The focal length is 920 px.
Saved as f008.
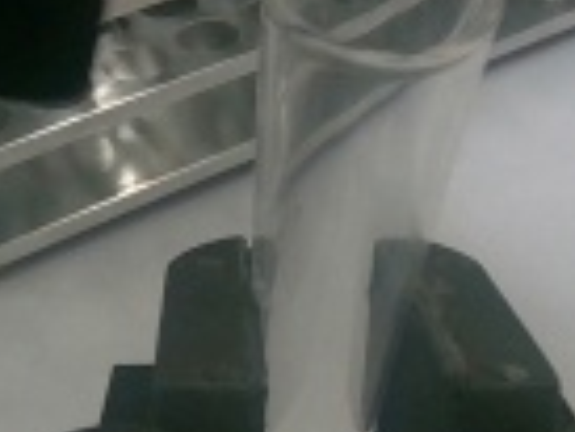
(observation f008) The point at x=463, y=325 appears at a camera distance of 3 in.
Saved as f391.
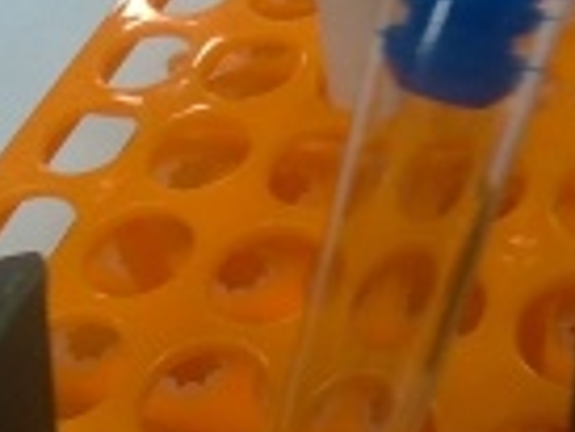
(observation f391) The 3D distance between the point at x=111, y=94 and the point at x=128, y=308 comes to 2 in.
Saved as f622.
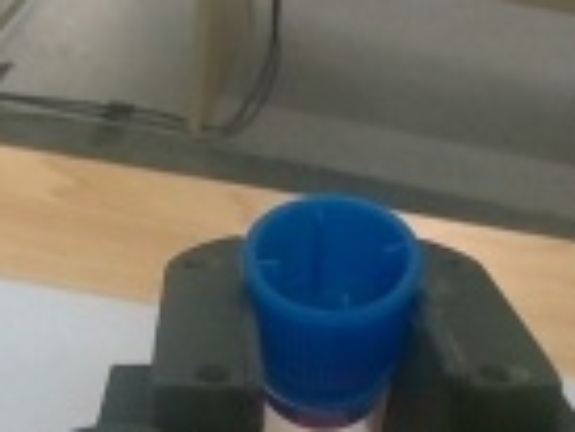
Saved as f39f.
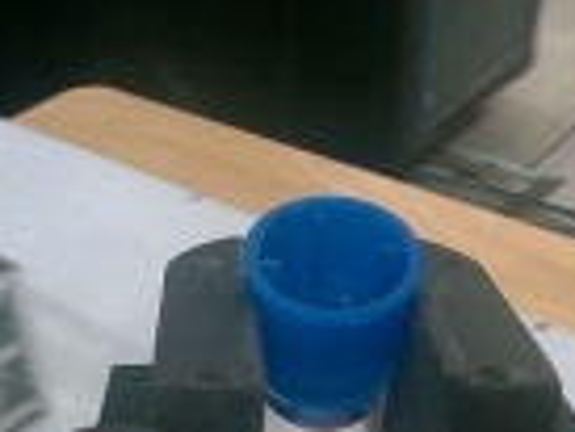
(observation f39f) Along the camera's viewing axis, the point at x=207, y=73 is 61 in out.
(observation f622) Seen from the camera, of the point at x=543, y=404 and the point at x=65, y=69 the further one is the point at x=65, y=69.
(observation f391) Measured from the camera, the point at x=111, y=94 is 7 in away.
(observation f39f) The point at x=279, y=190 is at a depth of 21 in.
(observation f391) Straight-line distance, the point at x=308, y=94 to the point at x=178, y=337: 2 in.
